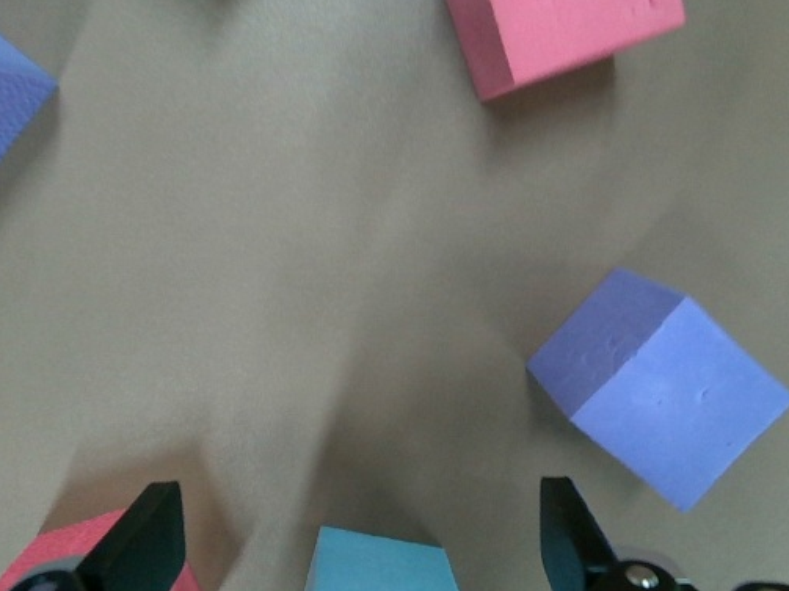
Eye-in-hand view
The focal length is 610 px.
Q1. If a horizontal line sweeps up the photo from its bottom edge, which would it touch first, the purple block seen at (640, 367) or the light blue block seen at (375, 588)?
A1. the light blue block

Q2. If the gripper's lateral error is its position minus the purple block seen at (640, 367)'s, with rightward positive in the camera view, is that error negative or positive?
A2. negative

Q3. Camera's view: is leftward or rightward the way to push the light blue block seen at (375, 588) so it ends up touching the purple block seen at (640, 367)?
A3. rightward

